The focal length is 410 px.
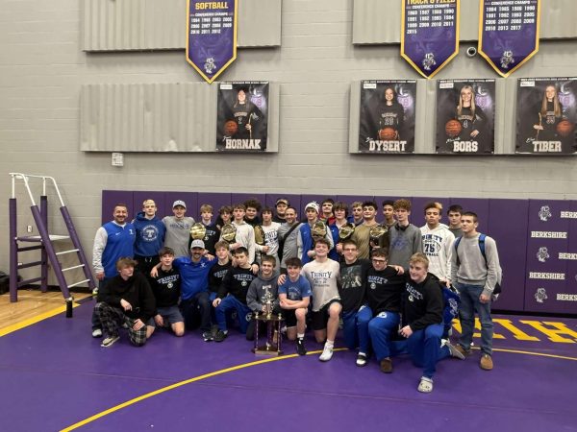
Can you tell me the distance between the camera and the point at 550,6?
6645mm

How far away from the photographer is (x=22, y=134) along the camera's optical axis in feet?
26.2

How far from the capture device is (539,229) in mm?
6691

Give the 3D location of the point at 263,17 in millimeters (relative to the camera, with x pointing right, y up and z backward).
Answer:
(-432, 3498, -7281)

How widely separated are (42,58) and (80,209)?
2.99m

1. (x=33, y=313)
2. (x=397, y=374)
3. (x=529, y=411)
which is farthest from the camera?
(x=33, y=313)

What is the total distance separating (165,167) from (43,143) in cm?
250

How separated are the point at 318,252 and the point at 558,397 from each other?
2755 millimetres

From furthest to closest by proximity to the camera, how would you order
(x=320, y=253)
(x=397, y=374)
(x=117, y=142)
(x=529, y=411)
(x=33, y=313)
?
(x=117, y=142)
(x=33, y=313)
(x=320, y=253)
(x=397, y=374)
(x=529, y=411)

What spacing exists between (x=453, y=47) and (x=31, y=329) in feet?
25.2

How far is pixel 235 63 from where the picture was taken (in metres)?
7.48

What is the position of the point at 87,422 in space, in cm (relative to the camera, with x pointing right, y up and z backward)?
(-157, -162, -324)

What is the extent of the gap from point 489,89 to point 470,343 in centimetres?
425

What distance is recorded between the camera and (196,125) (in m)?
7.53

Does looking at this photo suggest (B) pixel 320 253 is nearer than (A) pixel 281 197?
Yes

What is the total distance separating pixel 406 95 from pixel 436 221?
2.94 meters

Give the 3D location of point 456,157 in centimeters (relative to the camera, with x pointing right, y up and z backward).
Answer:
(284, 98, -700)

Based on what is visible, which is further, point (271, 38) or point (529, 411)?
point (271, 38)

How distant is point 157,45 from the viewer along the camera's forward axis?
7543 millimetres

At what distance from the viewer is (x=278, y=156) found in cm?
745

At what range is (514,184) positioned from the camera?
6.89 metres

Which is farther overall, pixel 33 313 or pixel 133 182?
pixel 133 182

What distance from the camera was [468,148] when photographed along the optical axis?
687cm
